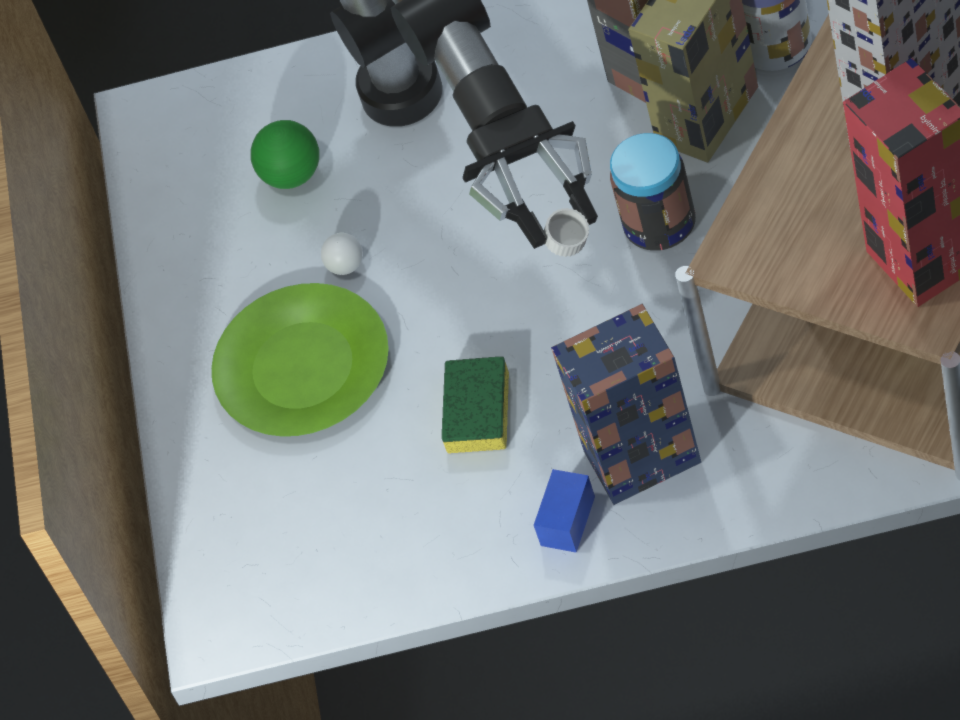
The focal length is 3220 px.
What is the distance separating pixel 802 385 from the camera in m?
2.875

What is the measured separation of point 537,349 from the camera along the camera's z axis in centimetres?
296.6

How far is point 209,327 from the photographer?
10.007 ft

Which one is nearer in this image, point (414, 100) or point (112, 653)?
point (112, 653)

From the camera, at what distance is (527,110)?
2.844 metres

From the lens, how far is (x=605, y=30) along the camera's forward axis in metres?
3.036

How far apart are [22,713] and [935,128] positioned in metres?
1.806

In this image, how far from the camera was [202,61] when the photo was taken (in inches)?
175.78

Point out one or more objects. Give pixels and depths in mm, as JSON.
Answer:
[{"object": "plate", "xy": [299, 359], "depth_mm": 3005}, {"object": "ball", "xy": [284, 154], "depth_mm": 3070}]

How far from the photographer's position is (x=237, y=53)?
4461mm

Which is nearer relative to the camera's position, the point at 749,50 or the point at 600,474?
the point at 600,474

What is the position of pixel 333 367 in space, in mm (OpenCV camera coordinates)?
(-136, 7, 2993)

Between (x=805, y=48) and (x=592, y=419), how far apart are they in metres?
0.529

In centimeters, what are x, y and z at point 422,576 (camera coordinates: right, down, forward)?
(-5.1, 19.2, 285.8)

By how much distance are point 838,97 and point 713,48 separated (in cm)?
17.5

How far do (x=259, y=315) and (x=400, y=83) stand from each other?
0.271m

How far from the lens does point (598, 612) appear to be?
3.877 m
